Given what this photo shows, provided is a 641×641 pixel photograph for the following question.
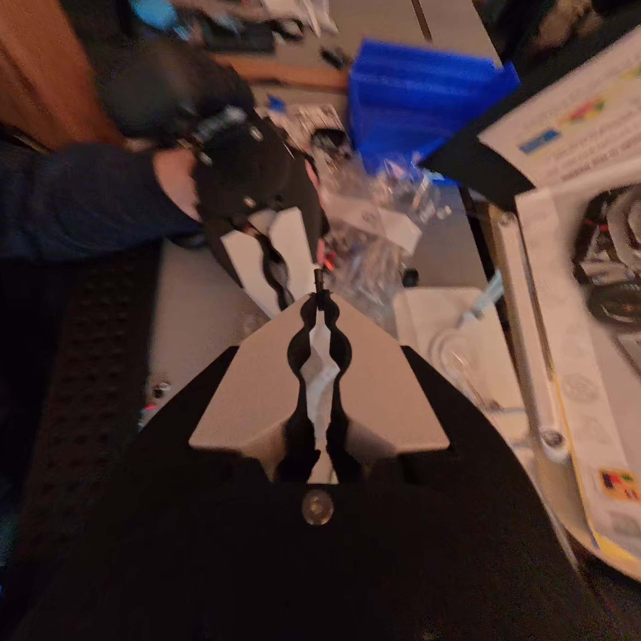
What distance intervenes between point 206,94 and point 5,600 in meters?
0.426

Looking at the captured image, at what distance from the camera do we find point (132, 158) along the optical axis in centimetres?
27.4

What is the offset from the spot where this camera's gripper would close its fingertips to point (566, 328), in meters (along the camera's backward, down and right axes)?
(-0.052, 0.021, 0.186)

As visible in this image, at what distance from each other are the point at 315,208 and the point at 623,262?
0.222 m

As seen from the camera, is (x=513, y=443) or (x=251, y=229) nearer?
(x=251, y=229)

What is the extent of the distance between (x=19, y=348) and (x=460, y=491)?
51.5 cm

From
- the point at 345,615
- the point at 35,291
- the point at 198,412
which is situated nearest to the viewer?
the point at 345,615

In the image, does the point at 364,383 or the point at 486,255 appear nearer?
the point at 364,383

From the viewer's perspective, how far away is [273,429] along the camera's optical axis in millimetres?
67

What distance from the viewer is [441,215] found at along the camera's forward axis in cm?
46.2

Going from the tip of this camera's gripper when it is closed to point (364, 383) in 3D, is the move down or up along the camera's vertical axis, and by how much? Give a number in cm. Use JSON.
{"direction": "down", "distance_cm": 3.4}

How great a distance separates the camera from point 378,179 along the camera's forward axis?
40.8 centimetres

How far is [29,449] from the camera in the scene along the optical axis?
0.355m

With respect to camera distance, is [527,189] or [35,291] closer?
[527,189]

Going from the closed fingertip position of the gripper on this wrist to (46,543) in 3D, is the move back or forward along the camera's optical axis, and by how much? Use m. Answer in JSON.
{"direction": "forward", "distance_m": 0.096}

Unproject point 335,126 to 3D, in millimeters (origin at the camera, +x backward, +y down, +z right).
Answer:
(-519, -375, 29)

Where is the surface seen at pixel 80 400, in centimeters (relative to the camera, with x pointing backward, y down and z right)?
(-29.0, 8.7, -25.9)

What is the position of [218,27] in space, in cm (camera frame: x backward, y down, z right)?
(-48.0, -52.3, -18.2)

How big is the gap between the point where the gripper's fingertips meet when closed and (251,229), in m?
0.093

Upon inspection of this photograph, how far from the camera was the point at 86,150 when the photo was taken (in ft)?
0.926

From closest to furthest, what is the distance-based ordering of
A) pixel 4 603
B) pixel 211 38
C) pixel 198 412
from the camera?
pixel 198 412 → pixel 4 603 → pixel 211 38

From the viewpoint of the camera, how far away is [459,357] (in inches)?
15.02

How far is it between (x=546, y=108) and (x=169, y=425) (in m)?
0.452

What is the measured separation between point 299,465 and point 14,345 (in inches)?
15.62

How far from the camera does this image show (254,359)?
88 millimetres

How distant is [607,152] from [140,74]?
349 mm

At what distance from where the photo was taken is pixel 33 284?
1.343ft
